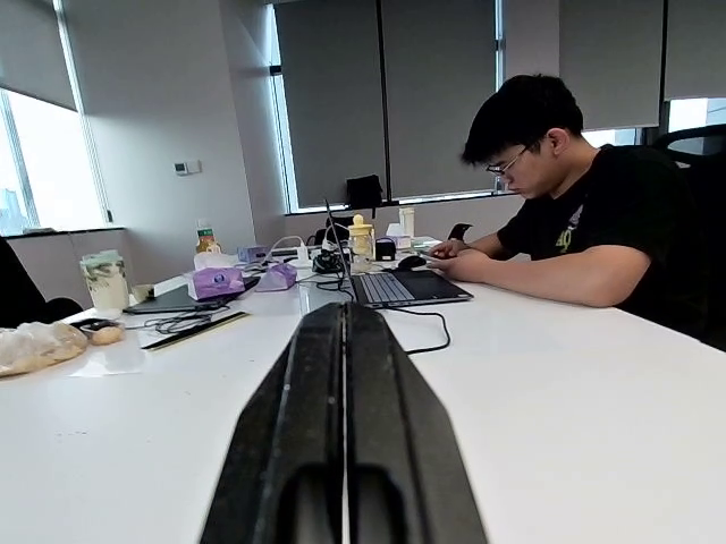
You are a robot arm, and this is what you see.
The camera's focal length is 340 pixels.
camera depth of the spot at pixel 246,413 ... 6.2 centimeters
camera range to the spot at pixel 498,294 ... 74.1 centimeters
depth of the spot at pixel 131,484 ... 28.0 centimeters
depth order the spot at pixel 254,316 vs the spot at pixel 245,428 - farther ... the spot at pixel 254,316
the spot at pixel 242,433 distance to camera ... 6.0 centimeters
the spot at pixel 590,316 camera range ... 56.3 centimeters
